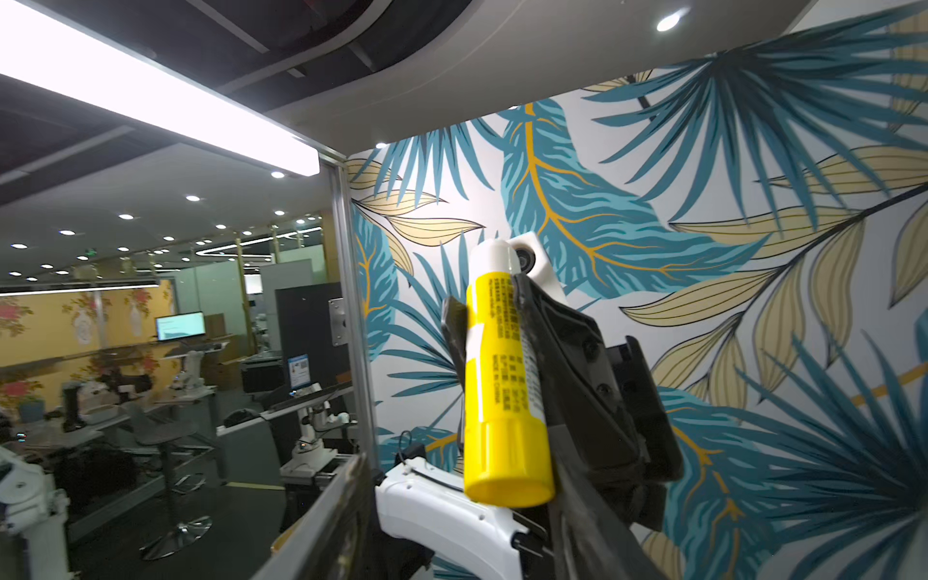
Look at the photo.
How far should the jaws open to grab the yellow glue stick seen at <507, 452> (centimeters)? The yellow glue stick seen at <507, 452>: about 2.2 centimeters.
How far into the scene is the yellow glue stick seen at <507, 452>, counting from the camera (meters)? Close to 0.082 meters.
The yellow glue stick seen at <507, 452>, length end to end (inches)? 3.5 inches, roughly.
